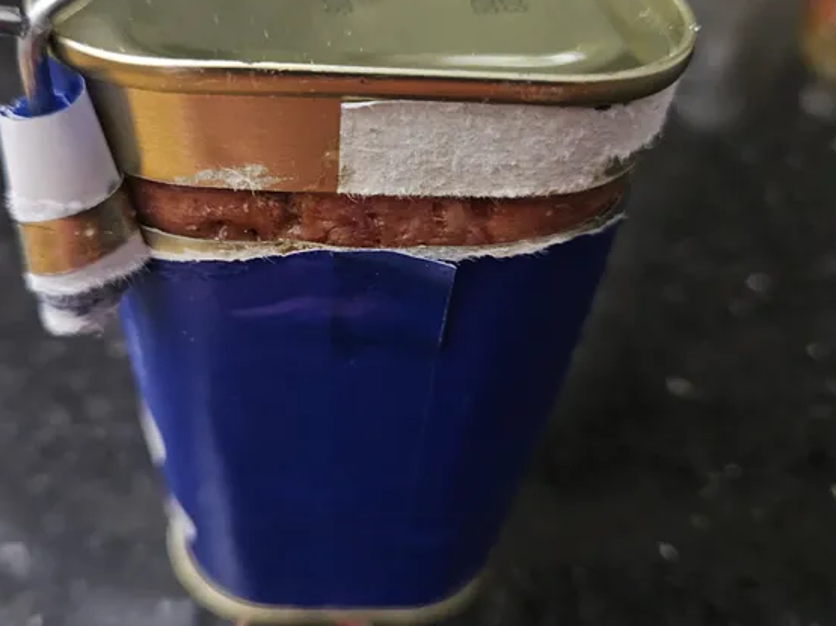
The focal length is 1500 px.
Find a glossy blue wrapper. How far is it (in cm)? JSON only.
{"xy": [352, 414], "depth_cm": 17.4}
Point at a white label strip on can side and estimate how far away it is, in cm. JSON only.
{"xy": [489, 145], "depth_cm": 14.8}
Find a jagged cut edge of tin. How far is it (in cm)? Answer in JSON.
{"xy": [278, 249], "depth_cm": 15.7}
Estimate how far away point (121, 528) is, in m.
0.221
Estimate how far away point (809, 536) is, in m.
0.222
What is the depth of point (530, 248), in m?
0.157
